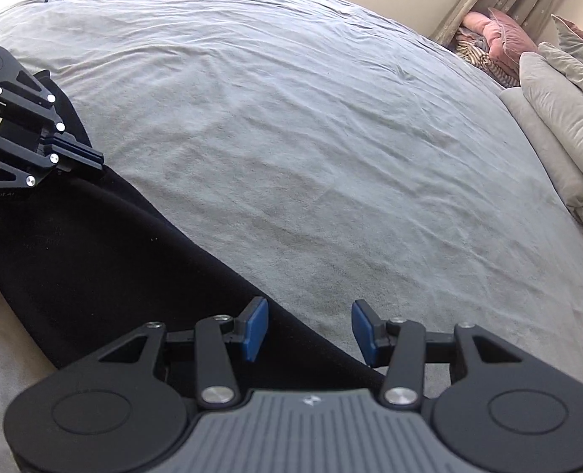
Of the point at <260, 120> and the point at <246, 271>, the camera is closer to the point at <246, 271>.
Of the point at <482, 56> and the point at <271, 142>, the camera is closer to the point at <271, 142>.
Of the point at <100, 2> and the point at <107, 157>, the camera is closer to the point at <107, 157>.
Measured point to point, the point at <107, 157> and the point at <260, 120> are 15.3 cm apart.
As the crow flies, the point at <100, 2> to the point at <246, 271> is 65.5 cm.
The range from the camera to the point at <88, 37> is 32.3 cm.
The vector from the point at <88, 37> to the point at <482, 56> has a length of 178.7 cm.
